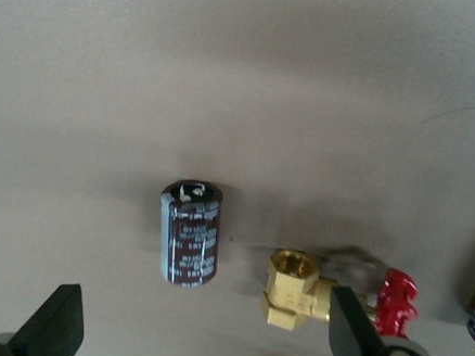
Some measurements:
Operator: Give me the width of the small black electrolytic capacitor, please. Report lengths in mm.
Robot: Roughly 28 millimeters
Operator: How long is the small black electrolytic capacitor? Report lengths in mm.
Robot: Roughly 53 millimeters
Operator: Compute the depth of the small black electrolytic capacitor in camera coordinates. Report lengths in mm.
Robot: Roughly 200 millimeters
Operator: Work out how far the red handle @ (396, 302) is from the small black electrolytic capacitor @ (192, 233). Report lengths in mm.
Robot: Roughly 102 millimeters
